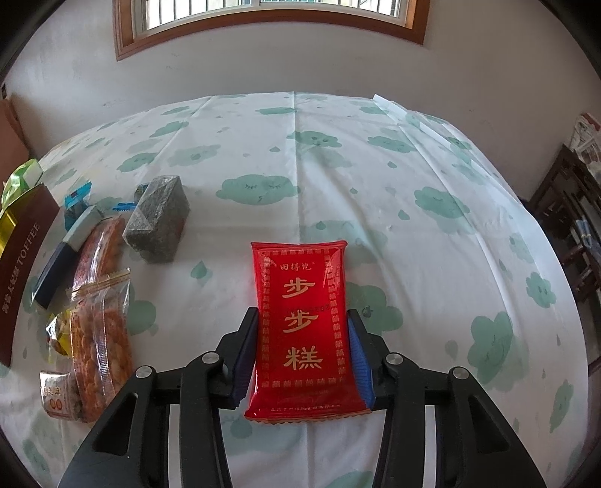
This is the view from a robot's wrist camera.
Where along the depth axis is the red cake packet at pixel <300, 319>, counting from the camera? Answer in a sentence.

I'd estimate 114 millimetres.

Quick one: depth of the spot at pixel <151, 86>? Tell me briefly.

Depth: 779 millimetres.

Does the spot at pixel <183, 303> or the spot at pixel <367, 155> sit farther from the camera? Answer in a sentence.

The spot at pixel <367, 155>, it's more distant.

From the camera's point of view, is the spot at pixel <456, 123> or the spot at pixel <303, 415> farther away? Tell me briefly.

Looks like the spot at pixel <456, 123>.

depth of the spot at pixel <425, 326>
Tell me briefly.

Somewhere near 129 millimetres.

In three-dimensional space, how far apart are the red cake packet at pixel <300, 319> and the spot at pixel <425, 326>? Tell me briefly.

Roughly 83 millimetres.

Can you measure the spot at pixel <303, 415> to the spot at pixel <183, 303>? Tell me briefly.

Around 97 millimetres.

